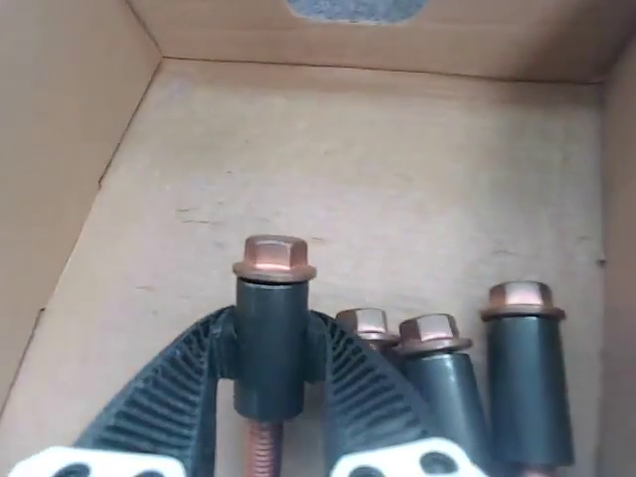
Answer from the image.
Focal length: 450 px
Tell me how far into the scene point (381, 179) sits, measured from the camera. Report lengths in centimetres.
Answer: approximately 17.6 cm
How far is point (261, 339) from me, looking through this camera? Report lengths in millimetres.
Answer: approximately 110 mm
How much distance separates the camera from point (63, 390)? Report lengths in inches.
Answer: approximately 6.7 in
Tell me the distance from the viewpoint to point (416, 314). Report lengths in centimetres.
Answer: approximately 15.5 cm
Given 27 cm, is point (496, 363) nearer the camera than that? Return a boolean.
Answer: true
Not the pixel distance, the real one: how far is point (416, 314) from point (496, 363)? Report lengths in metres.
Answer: approximately 0.031 m
